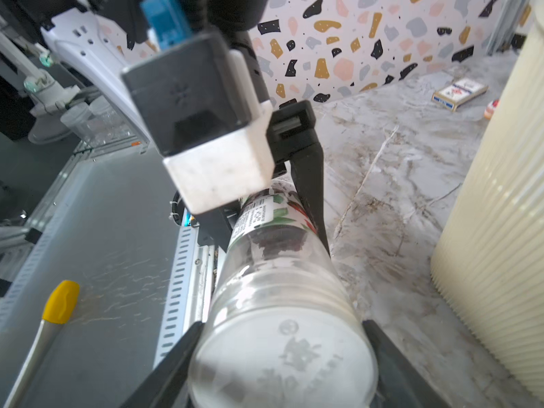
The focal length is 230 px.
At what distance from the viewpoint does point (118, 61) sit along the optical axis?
0.317 meters

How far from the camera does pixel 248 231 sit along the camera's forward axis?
0.118 metres

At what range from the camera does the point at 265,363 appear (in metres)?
0.071

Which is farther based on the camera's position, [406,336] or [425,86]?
[425,86]

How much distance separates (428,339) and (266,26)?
651 mm

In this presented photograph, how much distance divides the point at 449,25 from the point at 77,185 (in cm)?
107.5

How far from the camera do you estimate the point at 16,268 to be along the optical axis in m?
0.538

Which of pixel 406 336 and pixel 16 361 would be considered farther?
pixel 16 361

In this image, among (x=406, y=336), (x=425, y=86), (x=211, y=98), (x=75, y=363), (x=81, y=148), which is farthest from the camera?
(x=81, y=148)

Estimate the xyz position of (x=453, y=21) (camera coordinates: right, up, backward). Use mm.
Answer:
(460, 431, -550)

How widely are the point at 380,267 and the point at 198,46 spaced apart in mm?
347

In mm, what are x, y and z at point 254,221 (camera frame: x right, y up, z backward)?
(-9, -9, -124)

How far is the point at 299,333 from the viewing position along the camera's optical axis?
6.9 centimetres

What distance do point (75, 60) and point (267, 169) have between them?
36.1 cm

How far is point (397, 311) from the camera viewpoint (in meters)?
0.294

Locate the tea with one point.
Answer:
(277, 243)

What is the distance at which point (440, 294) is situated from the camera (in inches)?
11.44

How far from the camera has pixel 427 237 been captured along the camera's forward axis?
0.336m
